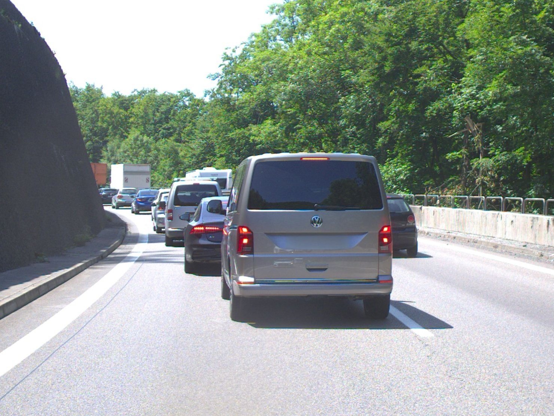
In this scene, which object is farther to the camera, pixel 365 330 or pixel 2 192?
pixel 2 192

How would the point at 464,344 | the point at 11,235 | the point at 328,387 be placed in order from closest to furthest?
1. the point at 328,387
2. the point at 464,344
3. the point at 11,235

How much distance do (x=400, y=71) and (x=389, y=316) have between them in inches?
1810

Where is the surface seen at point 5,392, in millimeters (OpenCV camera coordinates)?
(-2039, 1380, 9691)

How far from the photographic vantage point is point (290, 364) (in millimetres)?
11456

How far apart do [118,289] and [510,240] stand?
15.2m

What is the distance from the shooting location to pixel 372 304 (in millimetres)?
14770

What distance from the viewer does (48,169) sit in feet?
94.3

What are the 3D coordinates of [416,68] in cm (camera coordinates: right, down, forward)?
(690, -688, 6347)

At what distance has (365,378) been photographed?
413 inches

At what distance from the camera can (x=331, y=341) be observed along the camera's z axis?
516 inches

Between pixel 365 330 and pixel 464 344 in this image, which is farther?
pixel 365 330

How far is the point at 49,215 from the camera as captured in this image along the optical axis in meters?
26.7

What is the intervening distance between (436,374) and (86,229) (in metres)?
23.1

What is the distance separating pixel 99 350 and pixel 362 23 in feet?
193

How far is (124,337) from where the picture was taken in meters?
13.5

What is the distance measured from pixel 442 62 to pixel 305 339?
47.5 meters

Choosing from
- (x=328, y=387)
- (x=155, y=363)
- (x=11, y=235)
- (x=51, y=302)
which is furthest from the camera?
(x=11, y=235)

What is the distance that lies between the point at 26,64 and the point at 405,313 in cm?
1747

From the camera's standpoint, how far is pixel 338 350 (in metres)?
12.3

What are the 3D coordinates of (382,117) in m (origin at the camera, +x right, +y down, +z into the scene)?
(6.47, -5.51, 78.66)

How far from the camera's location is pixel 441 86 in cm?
5698

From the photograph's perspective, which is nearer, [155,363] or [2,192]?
[155,363]
